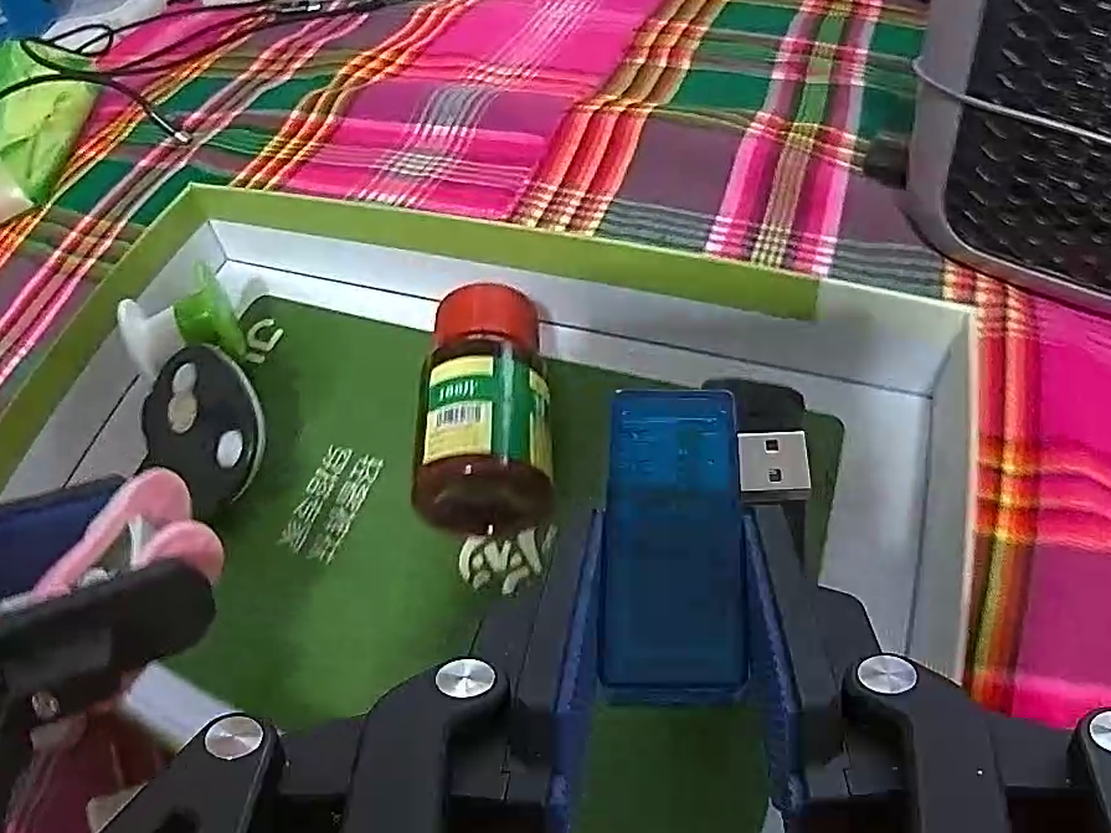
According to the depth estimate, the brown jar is 16.2 cm from the camera.
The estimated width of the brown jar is 2.9 cm.
